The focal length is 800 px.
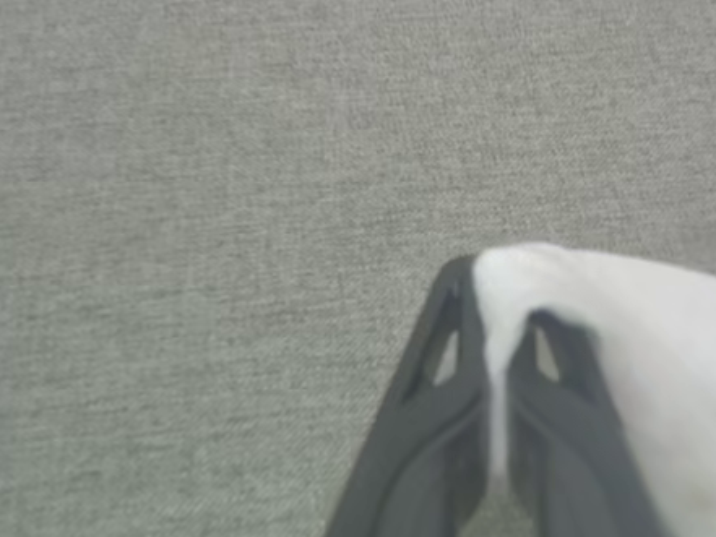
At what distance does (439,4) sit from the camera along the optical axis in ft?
0.659

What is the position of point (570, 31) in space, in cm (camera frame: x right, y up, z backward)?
(5.2, 6.0, -19.0)

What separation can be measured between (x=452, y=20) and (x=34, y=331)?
11.6 cm

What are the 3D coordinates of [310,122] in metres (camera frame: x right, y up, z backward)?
(-0.010, 0.033, -0.182)

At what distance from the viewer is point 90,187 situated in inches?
7.01

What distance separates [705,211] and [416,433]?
11.0 centimetres

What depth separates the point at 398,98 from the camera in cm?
18.3

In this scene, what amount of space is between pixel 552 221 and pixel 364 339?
45mm

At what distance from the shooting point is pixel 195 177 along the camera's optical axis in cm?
17.6

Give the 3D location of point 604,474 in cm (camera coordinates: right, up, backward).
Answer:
(2.1, -1.8, -6.7)

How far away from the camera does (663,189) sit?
0.530ft

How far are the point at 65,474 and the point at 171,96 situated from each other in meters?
0.086

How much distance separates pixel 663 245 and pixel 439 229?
0.151 ft

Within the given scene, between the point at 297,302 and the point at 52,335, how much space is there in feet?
0.145

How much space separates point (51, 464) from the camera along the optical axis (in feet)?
0.484

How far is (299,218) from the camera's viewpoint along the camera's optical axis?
0.549 ft

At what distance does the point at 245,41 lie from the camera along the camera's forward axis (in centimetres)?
19.9

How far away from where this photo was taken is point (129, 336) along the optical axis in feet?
0.519
